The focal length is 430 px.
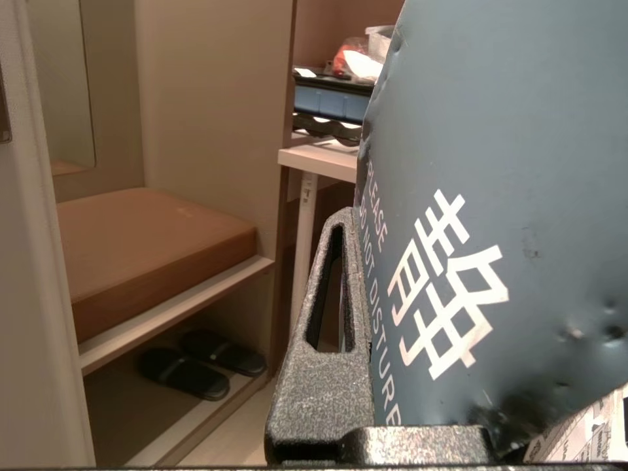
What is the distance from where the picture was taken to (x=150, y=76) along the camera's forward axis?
1.178m

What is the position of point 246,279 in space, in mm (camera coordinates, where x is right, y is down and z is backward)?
(-165, 110, -1048)

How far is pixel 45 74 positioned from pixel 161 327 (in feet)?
2.494

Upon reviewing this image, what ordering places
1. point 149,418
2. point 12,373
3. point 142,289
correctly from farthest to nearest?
point 149,418
point 142,289
point 12,373

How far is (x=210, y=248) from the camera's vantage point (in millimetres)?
981

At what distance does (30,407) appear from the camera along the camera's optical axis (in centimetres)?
40.9

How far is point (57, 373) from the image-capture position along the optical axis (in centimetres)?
42.1

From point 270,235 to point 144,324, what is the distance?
411mm

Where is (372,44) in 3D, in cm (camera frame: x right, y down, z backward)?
(19.4, -63.0, -139.9)

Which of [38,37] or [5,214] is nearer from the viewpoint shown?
[5,214]

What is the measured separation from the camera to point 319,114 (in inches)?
56.49

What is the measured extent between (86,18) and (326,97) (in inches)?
27.45

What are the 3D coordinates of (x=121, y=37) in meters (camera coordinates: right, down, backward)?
(-0.499, -0.513, -1.122)

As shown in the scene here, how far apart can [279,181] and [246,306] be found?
40.8cm

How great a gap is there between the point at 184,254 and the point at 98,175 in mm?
471

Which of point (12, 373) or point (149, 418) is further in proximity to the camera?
point (149, 418)

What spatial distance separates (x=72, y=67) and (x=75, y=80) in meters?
0.031

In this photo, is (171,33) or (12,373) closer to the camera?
(12,373)

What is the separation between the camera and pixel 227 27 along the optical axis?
1.004m

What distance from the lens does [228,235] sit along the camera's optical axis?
1045 mm

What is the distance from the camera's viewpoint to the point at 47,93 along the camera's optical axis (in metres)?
1.131

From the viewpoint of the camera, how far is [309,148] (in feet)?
3.491

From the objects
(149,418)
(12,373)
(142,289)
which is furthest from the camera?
(149,418)
